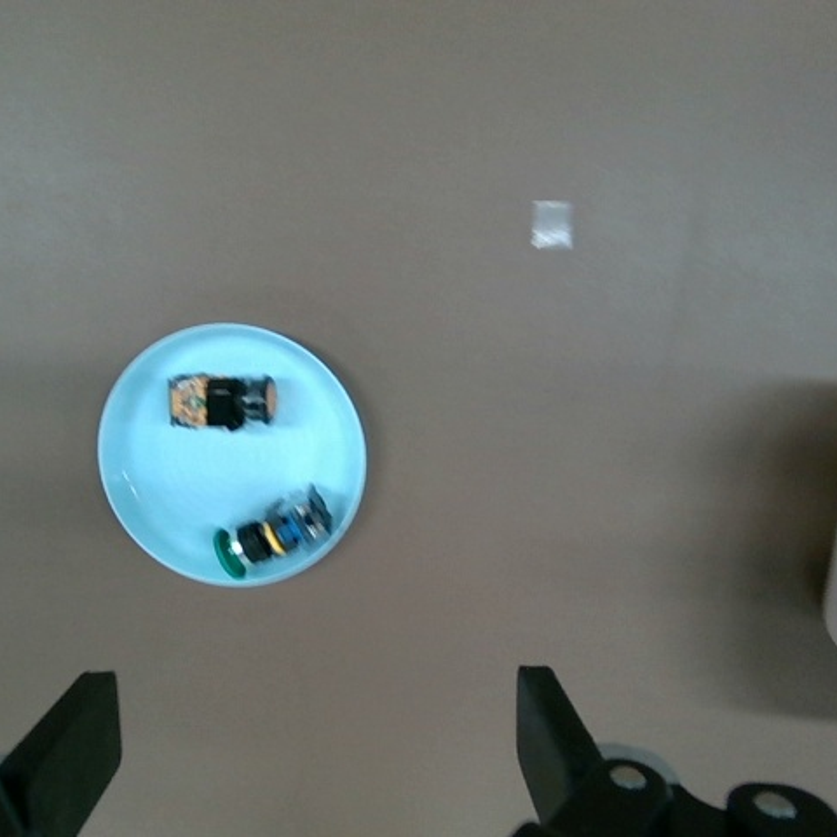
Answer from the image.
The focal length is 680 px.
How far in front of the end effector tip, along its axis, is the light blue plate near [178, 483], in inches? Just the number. 12.8
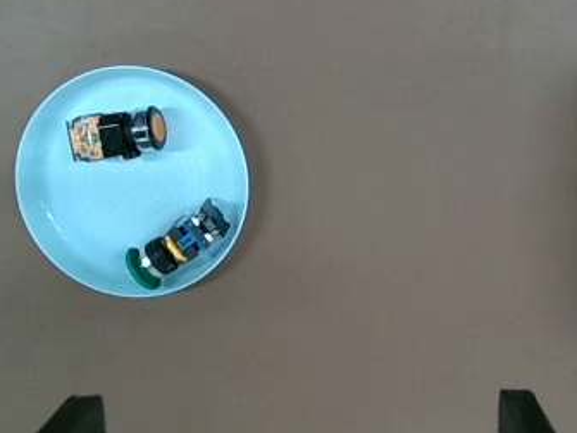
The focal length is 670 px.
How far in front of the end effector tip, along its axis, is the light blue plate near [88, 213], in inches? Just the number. 14.9
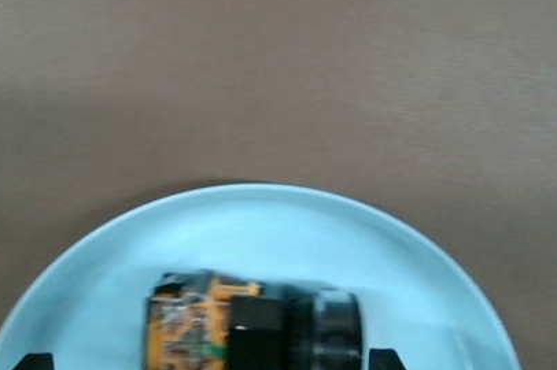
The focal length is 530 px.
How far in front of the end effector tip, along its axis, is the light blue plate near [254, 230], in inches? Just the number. 0.9
